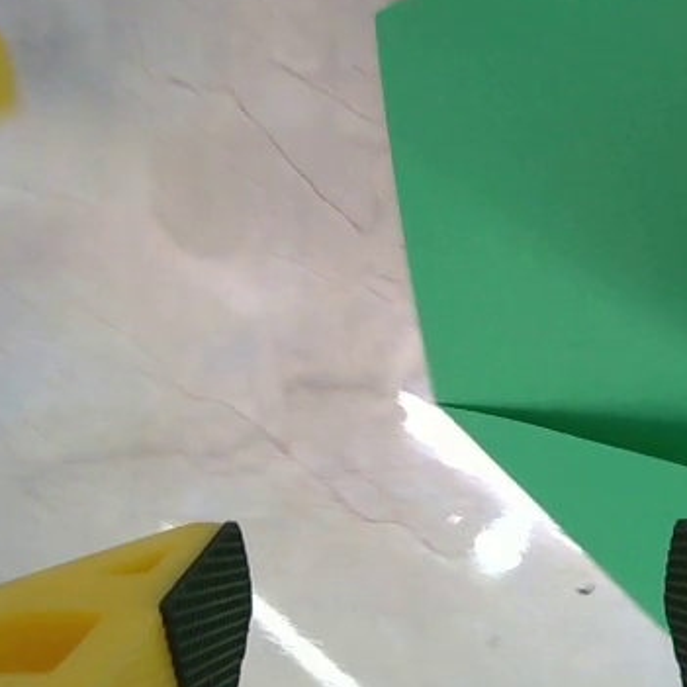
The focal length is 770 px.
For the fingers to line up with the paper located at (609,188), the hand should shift 1.3 in right.
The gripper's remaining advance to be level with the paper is 3.2 in.
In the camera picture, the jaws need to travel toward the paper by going up.
